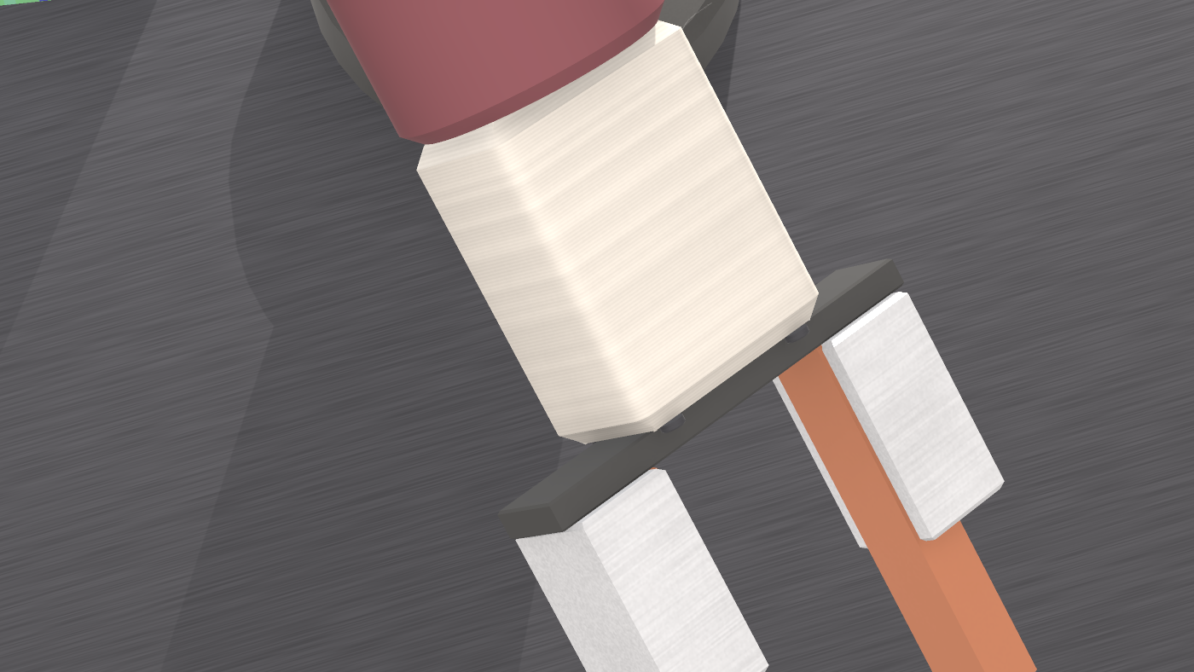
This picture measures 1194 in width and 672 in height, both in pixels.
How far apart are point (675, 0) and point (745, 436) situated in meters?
0.129

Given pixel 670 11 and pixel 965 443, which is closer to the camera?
pixel 965 443

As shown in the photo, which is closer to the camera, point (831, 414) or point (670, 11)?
point (831, 414)

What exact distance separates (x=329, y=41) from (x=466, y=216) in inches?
19.91

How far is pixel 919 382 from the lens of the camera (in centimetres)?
81.2

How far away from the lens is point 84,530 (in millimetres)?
1229

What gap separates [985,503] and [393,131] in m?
0.209

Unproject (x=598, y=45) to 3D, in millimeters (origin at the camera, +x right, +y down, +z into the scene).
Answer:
(0, -51, 760)

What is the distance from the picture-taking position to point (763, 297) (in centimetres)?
78.9

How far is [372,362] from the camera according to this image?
4.094ft

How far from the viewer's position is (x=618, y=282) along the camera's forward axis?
2.529 ft

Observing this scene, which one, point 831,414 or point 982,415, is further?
point 982,415

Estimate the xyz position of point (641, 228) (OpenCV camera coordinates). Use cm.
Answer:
(0.8, -2.0, 77.5)

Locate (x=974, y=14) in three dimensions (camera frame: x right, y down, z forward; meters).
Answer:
(0.113, -0.096, 1.288)

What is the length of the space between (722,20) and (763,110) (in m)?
0.031

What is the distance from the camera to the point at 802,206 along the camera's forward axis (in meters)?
1.265

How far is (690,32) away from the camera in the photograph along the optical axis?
1.250 meters

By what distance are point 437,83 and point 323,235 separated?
0.505 m

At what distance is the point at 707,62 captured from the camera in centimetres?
127.6

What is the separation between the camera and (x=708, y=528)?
1.227 meters

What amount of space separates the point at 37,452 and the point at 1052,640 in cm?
29.7
